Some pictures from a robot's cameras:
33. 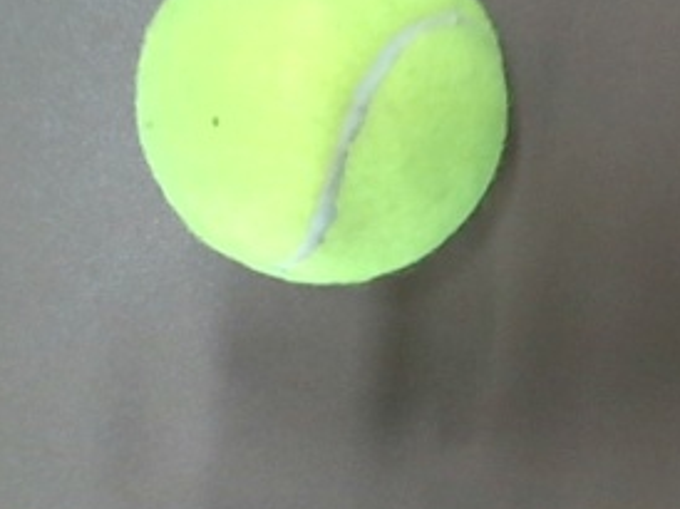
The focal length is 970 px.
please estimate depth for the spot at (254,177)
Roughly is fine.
161mm
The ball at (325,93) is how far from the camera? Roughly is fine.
157mm
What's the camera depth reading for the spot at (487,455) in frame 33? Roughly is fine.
219mm
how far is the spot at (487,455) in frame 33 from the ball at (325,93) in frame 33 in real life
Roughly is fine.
101mm
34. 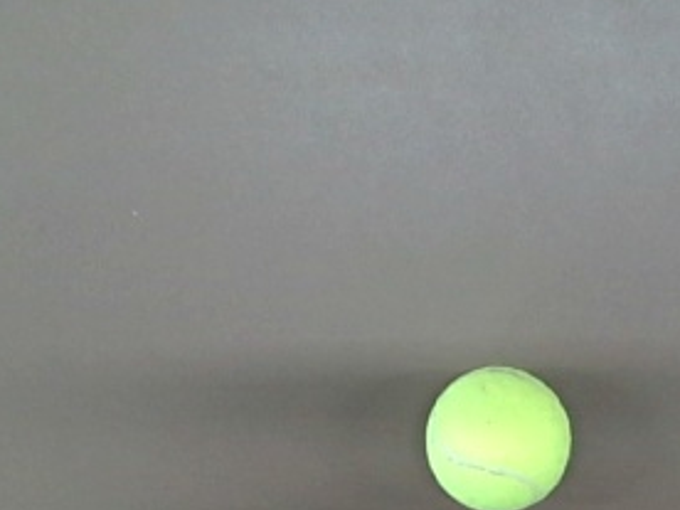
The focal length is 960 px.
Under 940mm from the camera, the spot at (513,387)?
yes
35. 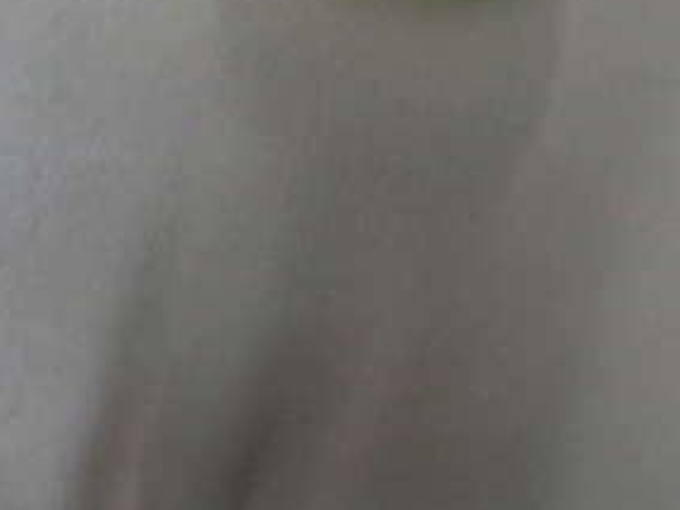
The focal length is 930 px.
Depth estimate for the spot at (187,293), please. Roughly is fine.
162mm
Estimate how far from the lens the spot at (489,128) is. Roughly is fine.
176mm
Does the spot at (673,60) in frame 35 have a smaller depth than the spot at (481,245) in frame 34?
yes
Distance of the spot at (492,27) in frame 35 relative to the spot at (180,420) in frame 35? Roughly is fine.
91mm
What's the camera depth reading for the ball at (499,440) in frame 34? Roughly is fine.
404mm
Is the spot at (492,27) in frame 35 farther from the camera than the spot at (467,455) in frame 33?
no
